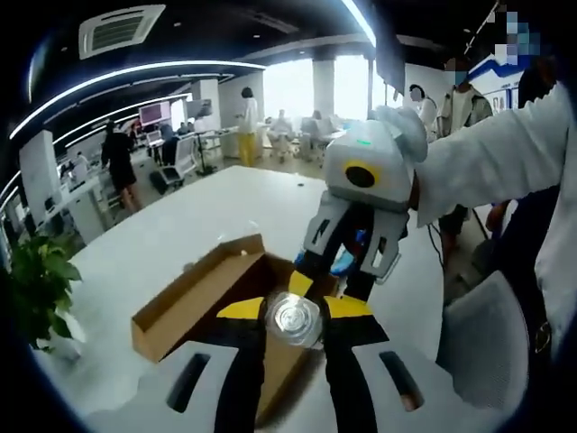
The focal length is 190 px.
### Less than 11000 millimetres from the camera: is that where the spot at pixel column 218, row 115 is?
yes

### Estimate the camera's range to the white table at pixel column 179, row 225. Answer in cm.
59.8

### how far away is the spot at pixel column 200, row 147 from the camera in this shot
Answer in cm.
333.8

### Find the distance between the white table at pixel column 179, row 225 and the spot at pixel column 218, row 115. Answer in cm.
595.1

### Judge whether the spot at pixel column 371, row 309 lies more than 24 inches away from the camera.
no

